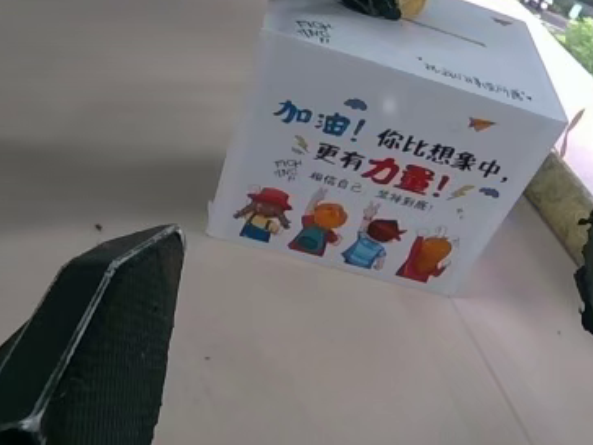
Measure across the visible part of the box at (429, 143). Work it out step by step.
Physical size ~ 15.7 cm
Edge pixels: (251, 91), (532, 174)
Apparent size = sqrt((532 - 251)**2 + (174 - 91)**2) = 293 px
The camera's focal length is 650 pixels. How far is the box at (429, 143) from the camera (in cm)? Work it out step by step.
Distance = focal length * physical size / apparent size = 650 * 15.7 / 293 = 34.8 cm
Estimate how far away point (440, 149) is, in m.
0.344
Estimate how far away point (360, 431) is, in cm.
33.1
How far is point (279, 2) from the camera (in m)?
0.334
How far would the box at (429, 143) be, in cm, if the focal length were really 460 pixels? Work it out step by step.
Distance = focal length * physical size / apparent size = 460 * 15.7 / 293 = 24.6 cm
